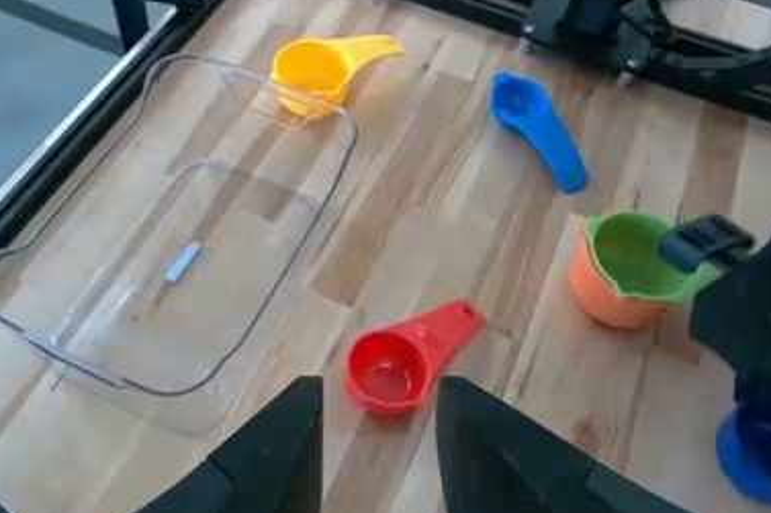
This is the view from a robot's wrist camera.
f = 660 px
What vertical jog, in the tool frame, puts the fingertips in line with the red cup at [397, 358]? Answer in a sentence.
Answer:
The up/down move of the end effector in its own frame that lines it up with the red cup at [397, 358] is 15.8 centimeters down.
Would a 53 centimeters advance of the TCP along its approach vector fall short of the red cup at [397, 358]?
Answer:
No.
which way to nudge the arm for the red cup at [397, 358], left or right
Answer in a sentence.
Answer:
Relative to the end effector, the red cup at [397, 358] falls on the right.
